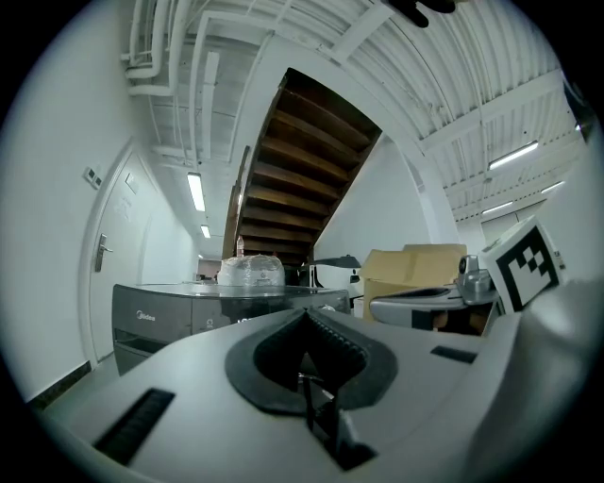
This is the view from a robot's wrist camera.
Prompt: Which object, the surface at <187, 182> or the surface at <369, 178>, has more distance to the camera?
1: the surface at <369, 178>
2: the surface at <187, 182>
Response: 2

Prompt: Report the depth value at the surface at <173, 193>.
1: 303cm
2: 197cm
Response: 2

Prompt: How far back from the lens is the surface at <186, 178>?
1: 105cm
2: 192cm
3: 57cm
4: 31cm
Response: 2

